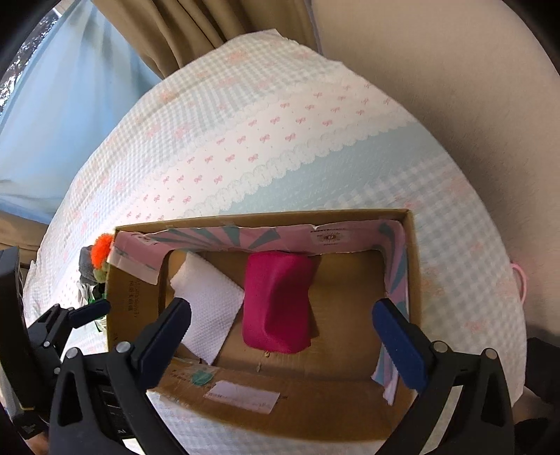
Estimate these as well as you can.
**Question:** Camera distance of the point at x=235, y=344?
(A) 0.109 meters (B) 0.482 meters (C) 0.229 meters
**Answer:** (C)

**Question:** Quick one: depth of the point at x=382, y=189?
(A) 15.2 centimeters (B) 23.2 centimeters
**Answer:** (B)

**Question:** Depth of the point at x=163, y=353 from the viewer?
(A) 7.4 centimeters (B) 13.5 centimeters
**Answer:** (A)

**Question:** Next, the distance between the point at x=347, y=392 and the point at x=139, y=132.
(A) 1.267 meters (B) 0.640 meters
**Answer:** (B)

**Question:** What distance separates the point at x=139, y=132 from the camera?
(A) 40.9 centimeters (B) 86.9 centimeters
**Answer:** (A)

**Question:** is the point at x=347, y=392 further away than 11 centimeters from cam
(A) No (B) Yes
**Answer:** (B)

